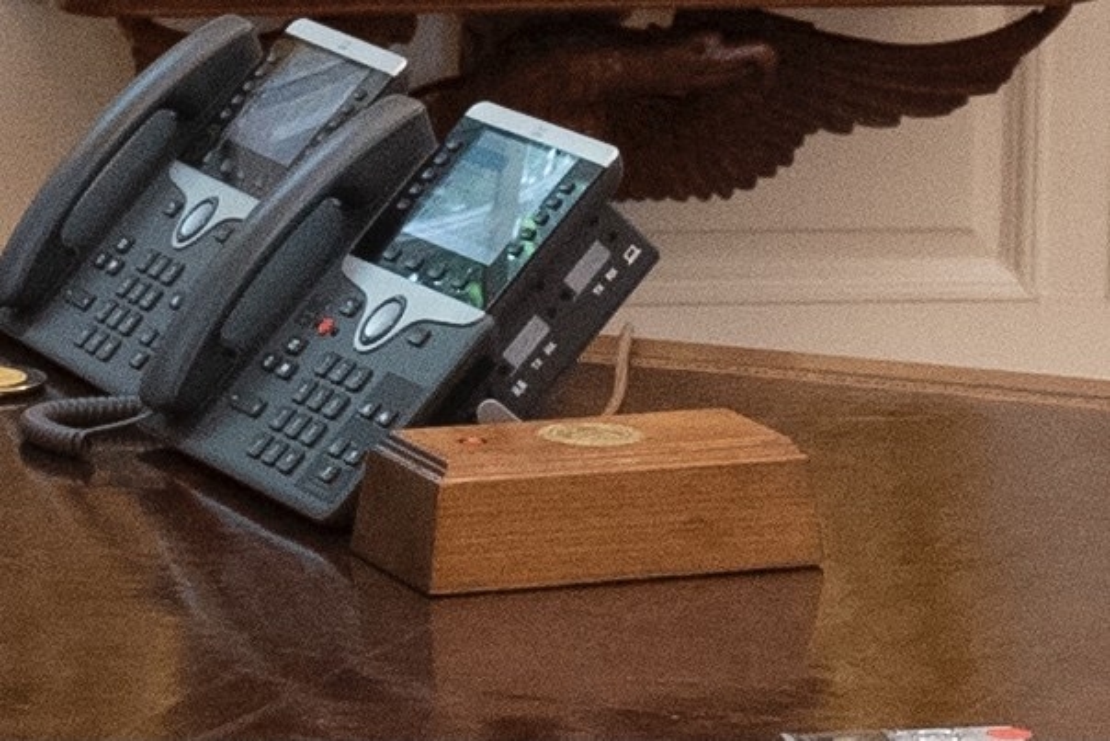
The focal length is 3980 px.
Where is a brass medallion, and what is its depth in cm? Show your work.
Pixel: (590, 434)
Edge pixels: (537, 433), (642, 436)
Size in pixels = sqrt((642 - 537)^2 + (436 - 433)^2) = 105 px
Real size: about 5.1 cm
Distance = focal length * real size / size in pixels = 3980 * 5.1 / 105 = 193.3 cm
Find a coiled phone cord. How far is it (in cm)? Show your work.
Pixel: (78, 421)
Edge pixels: (21, 431), (147, 409)
Size in pixels = sqrt((147 - 21)^2 + (431 - 409)^2) = 128 px
Real size: about 6.9 cm
Distance = focal length * real size / size in pixels = 3980 * 6.9 / 128 = 214.5 cm
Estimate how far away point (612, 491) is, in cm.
186.7
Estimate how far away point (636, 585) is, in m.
1.88
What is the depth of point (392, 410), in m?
1.98
